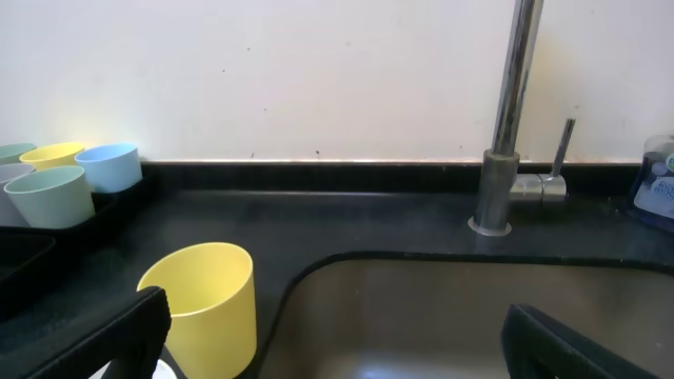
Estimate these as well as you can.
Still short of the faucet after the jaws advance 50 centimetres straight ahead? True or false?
False
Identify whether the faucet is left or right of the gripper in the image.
Right
